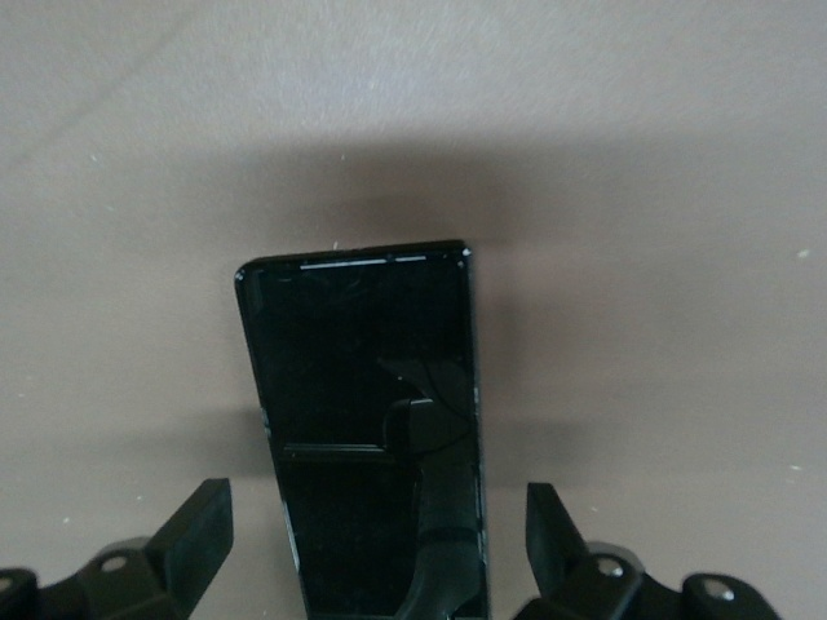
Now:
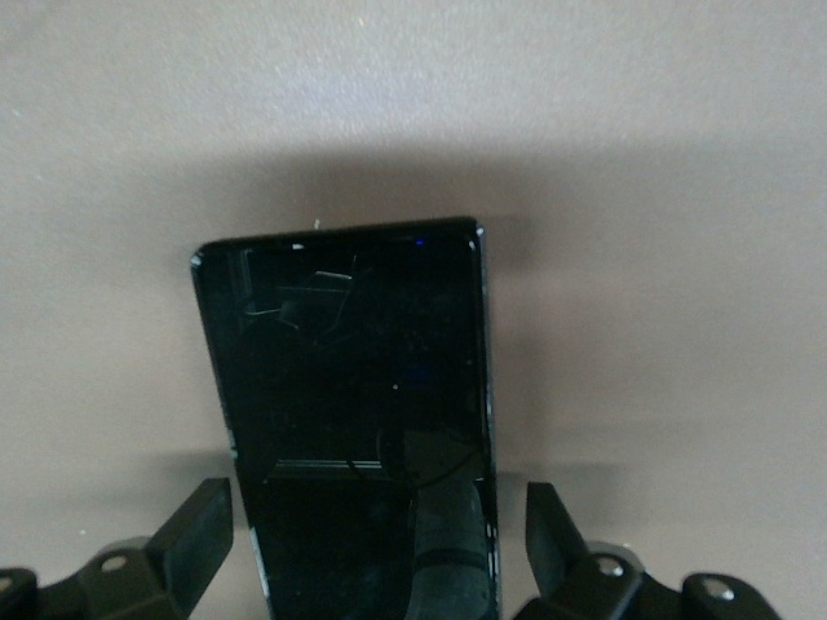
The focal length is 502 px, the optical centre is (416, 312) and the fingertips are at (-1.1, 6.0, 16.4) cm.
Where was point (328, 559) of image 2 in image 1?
[344, 519]
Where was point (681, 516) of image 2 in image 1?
[647, 470]
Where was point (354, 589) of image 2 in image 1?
[366, 543]
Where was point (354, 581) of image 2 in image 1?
[366, 537]
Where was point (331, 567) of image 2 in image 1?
[346, 525]
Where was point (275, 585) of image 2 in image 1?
[300, 540]
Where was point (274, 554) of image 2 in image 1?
[299, 514]
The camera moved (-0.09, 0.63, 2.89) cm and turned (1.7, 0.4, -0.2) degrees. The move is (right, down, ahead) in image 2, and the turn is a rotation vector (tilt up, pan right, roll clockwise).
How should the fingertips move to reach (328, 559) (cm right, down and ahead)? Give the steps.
Same point in image 1: (344, 519)
Lens distortion: small
Corrected for the turn = (344, 519) rotated by (-1.7, -0.4, 0.2) degrees = (339, 537)
Parallax in y = 537 − 559 = -22 px
Pixels from centre = 537 − 312 = 225 px
Depth = (focal length × move down − pixels from centre × move ahead) / parallax = (502 × 0.63 − 225 × 2.89) / (-22) = (316.26 − 650.25) / (-22) = -333.99 / (-22) = 15.2 cm
Right of the camera = (x − centre x) × depth / focal length = (328 − 416) × 15.2 / 502 = -2.7 cm
Down from the camera = (y − centre y) × depth / focal length = (559 − 312) × 15.2 / 502 = 7.5 cm
From the fingertips = (right, down, depth) − fingertips = (-2.7, 7.5, 15.2) − (-1.1, 6.0, 16.4) = (-1.6, 1.5, -1.2) cm
Is that point where the fingertips would close? maybe
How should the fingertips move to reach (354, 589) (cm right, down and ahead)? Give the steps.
Same point in image 1: (366, 543)
Lens distortion: small
Corrected for the turn = (366, 543) rotated by (-1.7, -0.4, 0.2) degrees = (361, 561)
Parallax in y = 561 − 589 = -28 px
Pixels from centre = 561 − 312 = 249 px
Depth = (focal length × move down − pixels from centre × move ahead) / parallax = (502 × 0.63 − 249 × 2.89) / (-28) = (316.26 − 719.61) / (-28) = -403.35 / (-28) = 14.4 cm
Right of the camera ≈ -1.8 cm
Down from the camera ≈ 8.1 cm
From the fingertips = (right, down, depth) − fingertips = (-1.8, 8.1, 14.4) − (-1.1, 6.0, 16.4) = (-0.7, 2.1, -2.0) cm
Is that point where the fingertips would close? no
